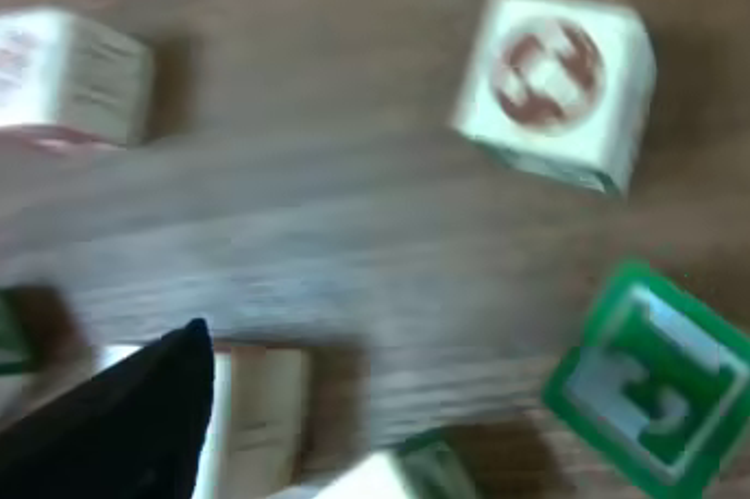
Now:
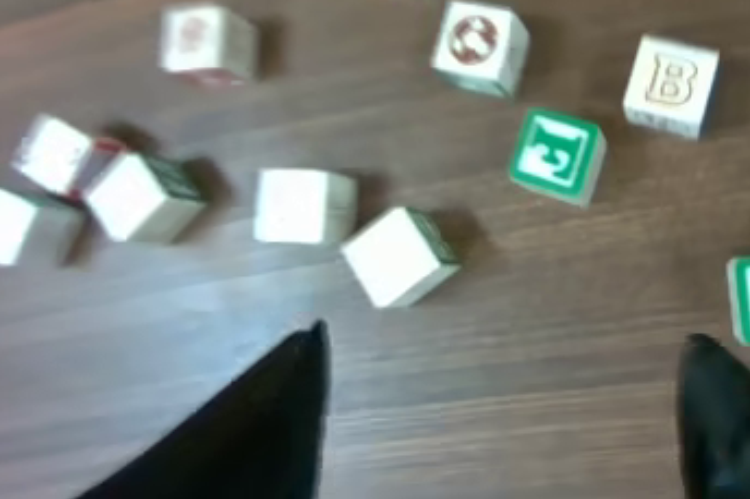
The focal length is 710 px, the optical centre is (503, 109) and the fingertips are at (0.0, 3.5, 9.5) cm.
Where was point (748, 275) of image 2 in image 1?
out of view
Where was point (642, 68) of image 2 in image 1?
out of view
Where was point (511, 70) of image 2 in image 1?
[625, 141]
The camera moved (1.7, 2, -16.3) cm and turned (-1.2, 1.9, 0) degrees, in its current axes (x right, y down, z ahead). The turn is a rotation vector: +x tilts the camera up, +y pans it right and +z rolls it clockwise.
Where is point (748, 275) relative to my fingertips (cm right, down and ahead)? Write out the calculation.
Match in image 1: out of view, so can't triangulate
Depth ~ 25.2 cm
Right of the camera = (x - centre x) * depth / focal length = (748 - 503) * 25.2 / 710 = 8.7 cm
Down from the camera = (y - centre y) * depth / focal length = (275 - 109) * 25.2 / 710 = 5.9 cm
From the fingertips = (right, down, depth) - fingertips = (8.7, 5.9, 25.2) - (0.0, 3.5, 9.5) = (8.7, 2.4, 15.7) cm
Between the fingers? no
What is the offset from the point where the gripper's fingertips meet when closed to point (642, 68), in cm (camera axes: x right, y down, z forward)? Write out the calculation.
Match in image 1: out of view, so can't triangulate
Depth ~ 28.2 cm
Right of the camera = (x - centre x) * depth / focal length = (642 - 503) * 28.2 / 710 = 5.5 cm
Down from the camera = (y - centre y) * depth / focal length = (68 - 109) * 28.2 / 710 = -1.6 cm
From the fingertips = (right, down, depth) - fingertips = (5.5, -1.6, 28.2) - (0.0, 3.5, 9.5) = (5.5, -5.1, 18.7) cm
Between the fingers? no
